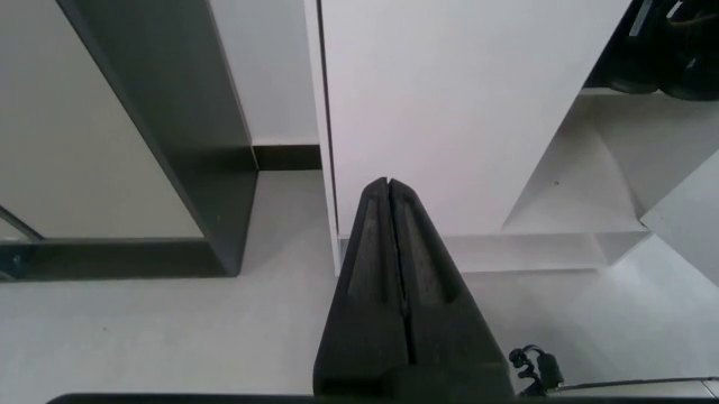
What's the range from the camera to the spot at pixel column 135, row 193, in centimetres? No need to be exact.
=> 51cm from the camera.
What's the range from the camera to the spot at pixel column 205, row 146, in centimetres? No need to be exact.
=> 59cm from the camera.
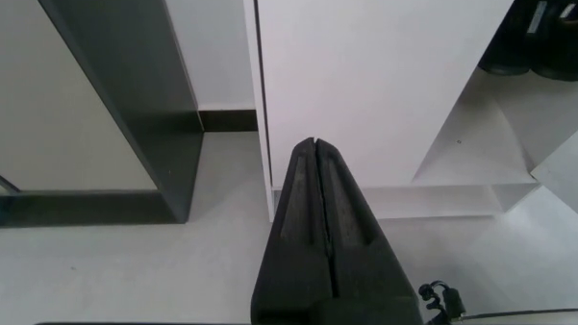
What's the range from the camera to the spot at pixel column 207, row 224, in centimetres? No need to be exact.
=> 74cm from the camera.
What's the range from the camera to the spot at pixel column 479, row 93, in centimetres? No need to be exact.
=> 73cm from the camera.
